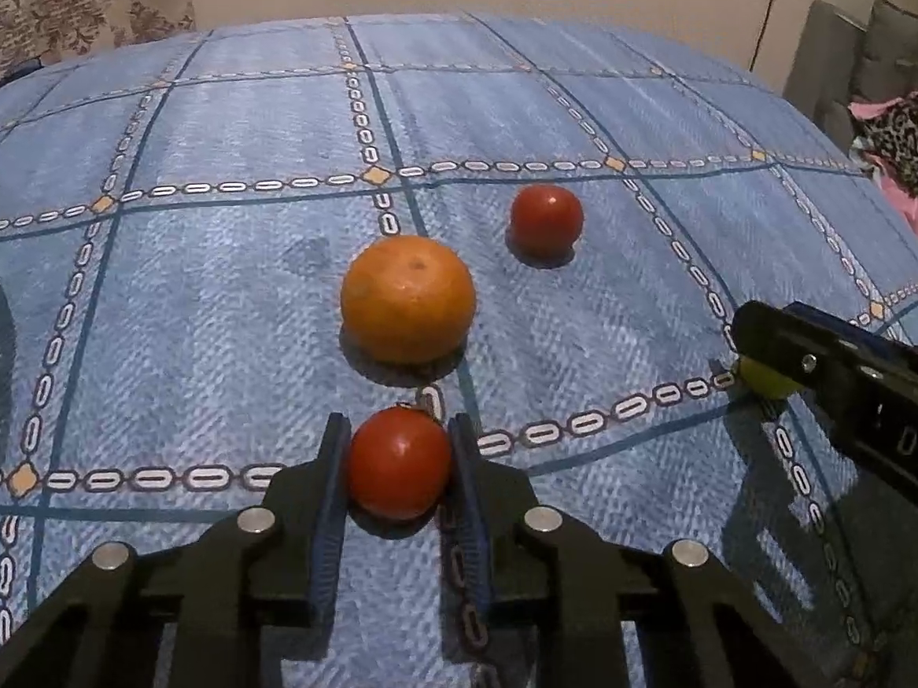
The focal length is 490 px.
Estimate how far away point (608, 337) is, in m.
0.158
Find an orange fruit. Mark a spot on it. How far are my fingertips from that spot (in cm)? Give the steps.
Where the fingertips would meet: at (395, 435), depth ~ 13.1 cm
Orange fruit: at (407, 295), depth ~ 13.1 cm
Ahead = object depth - fingertip depth = 13.1 - 13.1 = 0.0 cm
Right of the fingertips ~ 0.3 cm
Down from the fingertips ~ -3.9 cm
Distance = sqrt(ahead**2 + right**2 + down**2) = sqrt(0.0**2 + 0.3**2 + (-3.9)**2) = 3.9 cm
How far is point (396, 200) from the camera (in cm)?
20.1
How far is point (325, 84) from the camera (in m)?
0.271
